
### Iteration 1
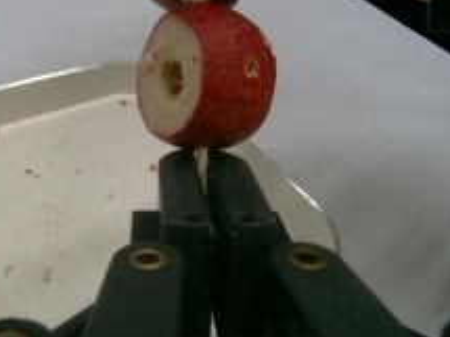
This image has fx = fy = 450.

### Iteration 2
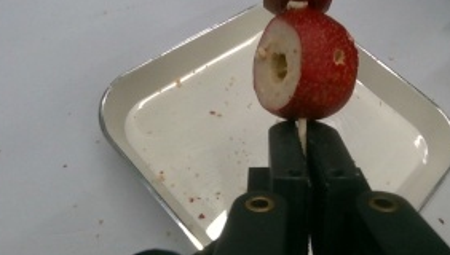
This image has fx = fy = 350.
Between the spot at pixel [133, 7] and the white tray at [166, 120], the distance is 10 cm.
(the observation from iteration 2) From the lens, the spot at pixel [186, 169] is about 17 cm away.
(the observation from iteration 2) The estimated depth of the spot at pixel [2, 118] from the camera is 19 cm.
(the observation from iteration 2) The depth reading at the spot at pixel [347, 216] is 7 cm.
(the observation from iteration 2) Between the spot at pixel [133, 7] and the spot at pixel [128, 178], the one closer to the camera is the spot at pixel [128, 178].
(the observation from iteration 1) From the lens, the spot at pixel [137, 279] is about 6 cm away.
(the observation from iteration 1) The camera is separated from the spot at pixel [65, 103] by 22 cm.
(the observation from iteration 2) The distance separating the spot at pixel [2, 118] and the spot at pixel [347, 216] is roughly 18 cm.
